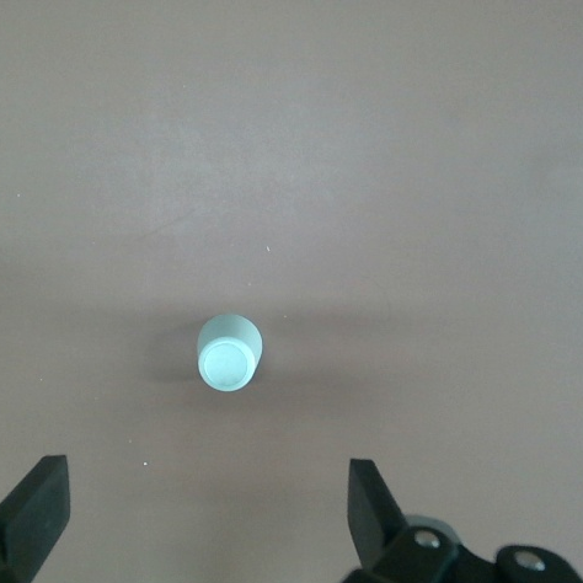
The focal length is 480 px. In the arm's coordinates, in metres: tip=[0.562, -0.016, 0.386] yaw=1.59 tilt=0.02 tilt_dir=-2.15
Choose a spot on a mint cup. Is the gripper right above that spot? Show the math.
Mint cup: pixel (229, 352)
Spot straight below the gripper: (237, 313)
Gap right in the picture ≈ -0.008 m
Gap up in the picture ≈ -0.027 m
Picture right, in the arm's axes = (cos(yaw), sin(yaw)) = (cos(1.59), sin(1.59)) = (-0.019, 1.000)
Picture up, in the arm's axes = (-sin(yaw), cos(yaw)) = (-1.000, -0.019)
Move = gap right × picture right + gap up × picture up = -0.008 × (-0.019, 1.000) + (-0.027) × (-1.000, -0.019) = (0.027, -0.007) m
Goal = tip + move = (0.562, -0.016) + (0.027, -0.007) = (0.589, -0.023) m
Length of the move = √(0.027² + (-0.007)²) = 0.028 m
Lined up (within 0.02 m)? 0.028 ≥ 0.02, so no
